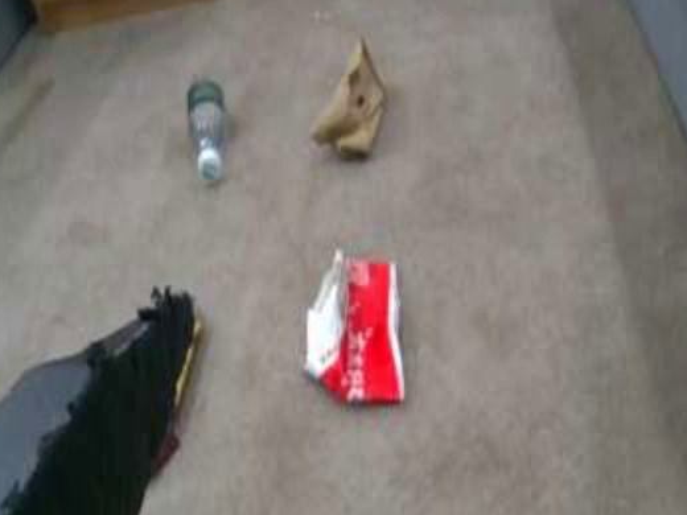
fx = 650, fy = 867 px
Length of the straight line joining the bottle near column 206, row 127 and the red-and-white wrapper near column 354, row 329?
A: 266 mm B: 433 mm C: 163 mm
B: 433 mm
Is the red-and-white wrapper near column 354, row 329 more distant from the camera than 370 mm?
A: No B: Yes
B: Yes
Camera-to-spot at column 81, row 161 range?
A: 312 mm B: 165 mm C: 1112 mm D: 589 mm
C: 1112 mm
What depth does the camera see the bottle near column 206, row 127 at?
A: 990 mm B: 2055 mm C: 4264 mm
A: 990 mm
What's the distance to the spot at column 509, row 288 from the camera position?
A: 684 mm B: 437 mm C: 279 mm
A: 684 mm
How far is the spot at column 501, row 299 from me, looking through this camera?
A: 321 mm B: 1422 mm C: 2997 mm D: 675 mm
D: 675 mm
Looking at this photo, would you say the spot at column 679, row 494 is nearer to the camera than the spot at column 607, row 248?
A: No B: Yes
B: Yes
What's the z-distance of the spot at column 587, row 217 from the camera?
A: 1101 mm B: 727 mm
B: 727 mm
